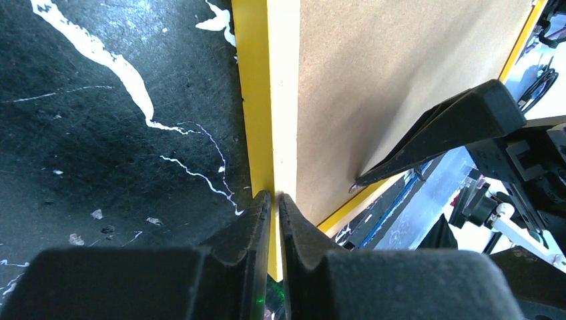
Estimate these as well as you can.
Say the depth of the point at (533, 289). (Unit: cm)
15.4 centimetres
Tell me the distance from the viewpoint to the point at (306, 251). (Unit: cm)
7.6 centimetres
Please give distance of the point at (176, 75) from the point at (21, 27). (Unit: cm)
4.1 centimetres
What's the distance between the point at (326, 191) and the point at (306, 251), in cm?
12.8 centimetres
